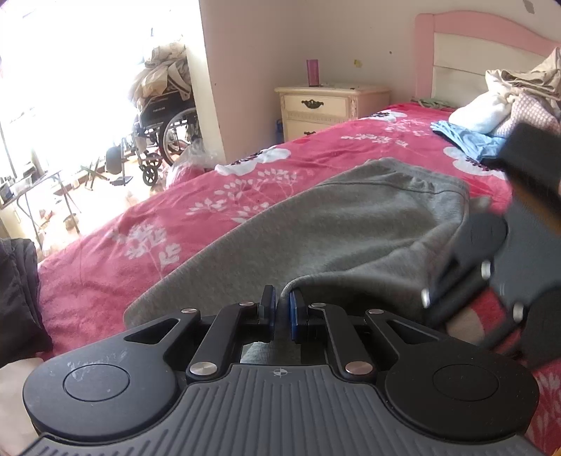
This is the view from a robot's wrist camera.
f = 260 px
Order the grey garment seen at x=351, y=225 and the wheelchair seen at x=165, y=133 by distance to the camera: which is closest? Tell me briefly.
The nearer one is the grey garment.
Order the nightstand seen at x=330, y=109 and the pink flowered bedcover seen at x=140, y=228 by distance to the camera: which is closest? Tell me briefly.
The nearer one is the pink flowered bedcover.
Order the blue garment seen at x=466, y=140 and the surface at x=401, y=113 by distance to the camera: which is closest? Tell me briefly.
The nearer one is the blue garment seen at x=466, y=140.
